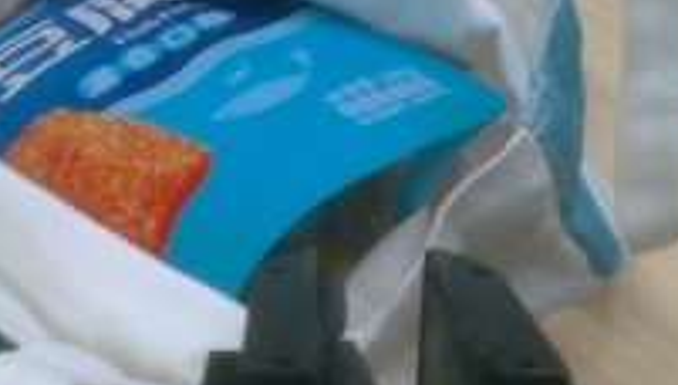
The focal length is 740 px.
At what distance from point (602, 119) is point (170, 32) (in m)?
0.208

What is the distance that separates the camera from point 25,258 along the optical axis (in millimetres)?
179

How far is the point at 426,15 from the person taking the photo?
0.786 ft

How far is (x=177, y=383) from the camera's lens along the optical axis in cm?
15.9

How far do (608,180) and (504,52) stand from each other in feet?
0.389

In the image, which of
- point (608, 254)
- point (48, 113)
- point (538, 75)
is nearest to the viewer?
point (538, 75)

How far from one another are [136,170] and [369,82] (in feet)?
0.235

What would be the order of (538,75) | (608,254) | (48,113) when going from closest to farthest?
(538,75), (608,254), (48,113)

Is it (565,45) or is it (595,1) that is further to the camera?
(595,1)

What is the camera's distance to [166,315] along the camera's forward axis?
16.4 cm

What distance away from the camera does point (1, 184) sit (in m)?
0.187

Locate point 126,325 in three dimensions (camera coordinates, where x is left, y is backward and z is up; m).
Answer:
(0.049, -0.165, -0.031)

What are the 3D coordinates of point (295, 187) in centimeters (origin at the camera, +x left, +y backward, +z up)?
(1.1, -18.3, 0.1)

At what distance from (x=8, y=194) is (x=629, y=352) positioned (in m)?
0.219

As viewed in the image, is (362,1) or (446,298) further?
(362,1)

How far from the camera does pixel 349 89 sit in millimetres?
215

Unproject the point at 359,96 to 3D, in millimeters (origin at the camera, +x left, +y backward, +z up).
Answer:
(-5, -212, 27)

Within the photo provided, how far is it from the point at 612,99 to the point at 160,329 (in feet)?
0.896

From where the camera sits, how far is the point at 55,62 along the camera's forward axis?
249mm

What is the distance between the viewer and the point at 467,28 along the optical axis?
23.6 cm

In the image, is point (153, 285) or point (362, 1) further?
point (362, 1)

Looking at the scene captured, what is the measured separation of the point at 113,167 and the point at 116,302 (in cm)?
4.8

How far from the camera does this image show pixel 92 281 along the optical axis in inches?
6.73
